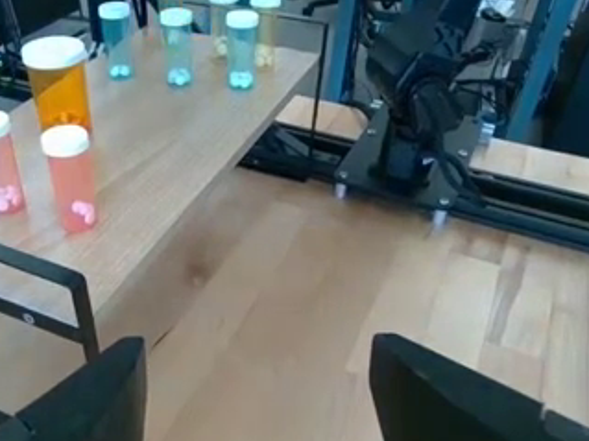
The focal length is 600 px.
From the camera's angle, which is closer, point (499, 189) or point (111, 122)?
point (111, 122)

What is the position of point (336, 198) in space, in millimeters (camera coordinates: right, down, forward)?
(44, -23, 669)

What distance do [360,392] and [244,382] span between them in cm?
8.9

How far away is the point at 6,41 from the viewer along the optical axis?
81.1 cm

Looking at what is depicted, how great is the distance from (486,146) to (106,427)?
757mm

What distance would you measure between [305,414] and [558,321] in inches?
9.73

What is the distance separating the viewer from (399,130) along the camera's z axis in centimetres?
64.3

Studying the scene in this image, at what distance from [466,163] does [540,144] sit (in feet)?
6.12

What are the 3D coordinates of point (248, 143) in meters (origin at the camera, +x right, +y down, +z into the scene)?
(-0.037, -0.059, 0.465)

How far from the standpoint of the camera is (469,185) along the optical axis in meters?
0.67

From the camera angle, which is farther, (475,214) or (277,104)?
(475,214)

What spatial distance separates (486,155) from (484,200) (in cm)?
11.7

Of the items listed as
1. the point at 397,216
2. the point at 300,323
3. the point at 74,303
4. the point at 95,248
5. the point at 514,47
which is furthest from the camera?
the point at 514,47

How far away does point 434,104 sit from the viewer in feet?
2.01

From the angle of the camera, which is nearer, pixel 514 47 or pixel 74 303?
pixel 74 303

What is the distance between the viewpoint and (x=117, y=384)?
0.259 ft

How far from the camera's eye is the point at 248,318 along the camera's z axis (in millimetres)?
510

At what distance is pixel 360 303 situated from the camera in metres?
0.54

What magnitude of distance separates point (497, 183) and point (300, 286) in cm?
26.7

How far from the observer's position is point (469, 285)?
1.874 feet

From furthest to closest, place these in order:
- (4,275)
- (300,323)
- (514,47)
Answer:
(514,47), (300,323), (4,275)

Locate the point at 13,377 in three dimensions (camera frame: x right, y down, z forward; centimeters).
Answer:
(-22.1, 12.3, 43.9)

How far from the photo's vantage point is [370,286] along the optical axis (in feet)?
1.82
